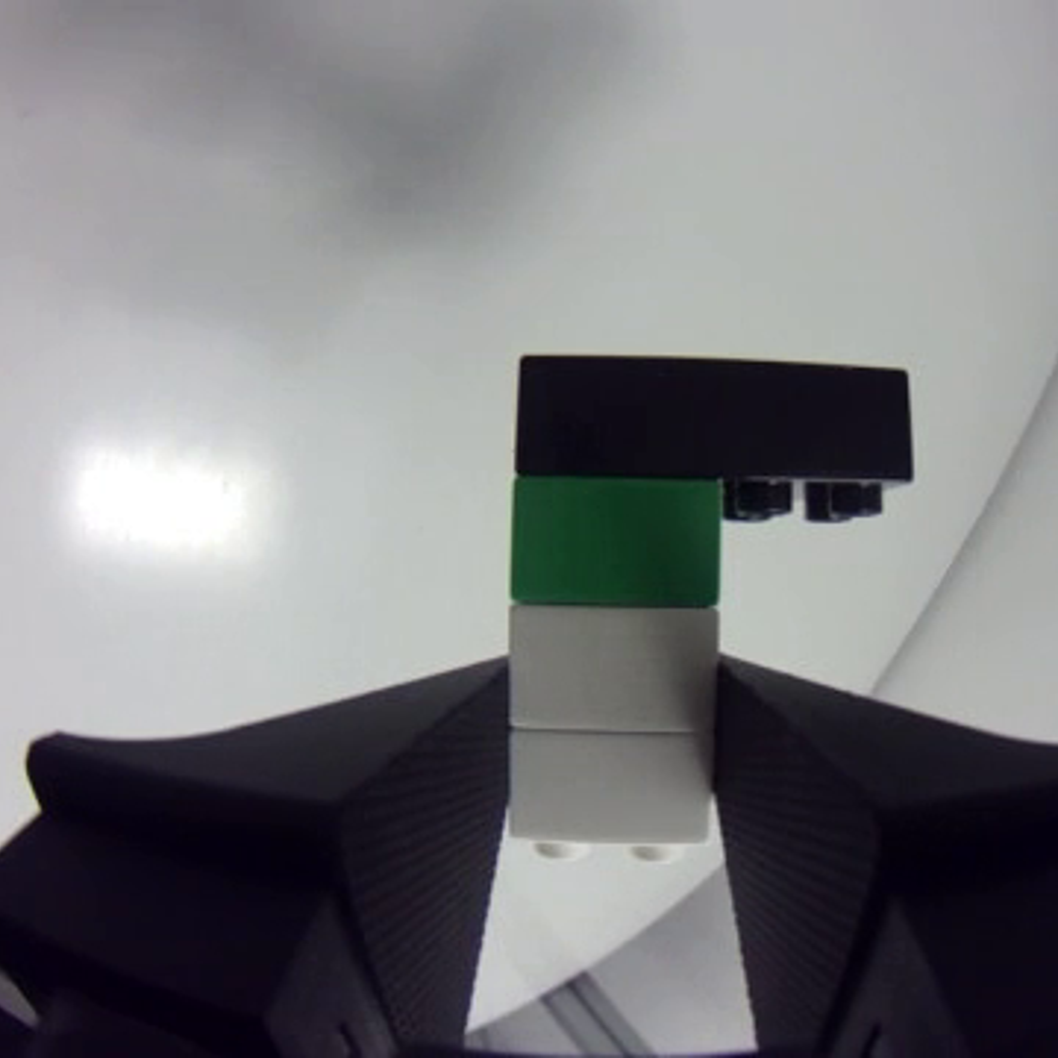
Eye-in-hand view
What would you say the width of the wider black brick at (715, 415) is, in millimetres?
18 mm
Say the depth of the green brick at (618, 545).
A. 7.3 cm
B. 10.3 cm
B
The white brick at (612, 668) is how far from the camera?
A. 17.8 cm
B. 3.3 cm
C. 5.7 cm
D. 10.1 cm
D
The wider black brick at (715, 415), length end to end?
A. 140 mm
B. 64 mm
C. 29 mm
B
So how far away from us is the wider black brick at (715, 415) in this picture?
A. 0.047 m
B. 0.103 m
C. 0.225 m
B
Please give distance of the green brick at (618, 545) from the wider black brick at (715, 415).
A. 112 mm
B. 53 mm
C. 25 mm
C
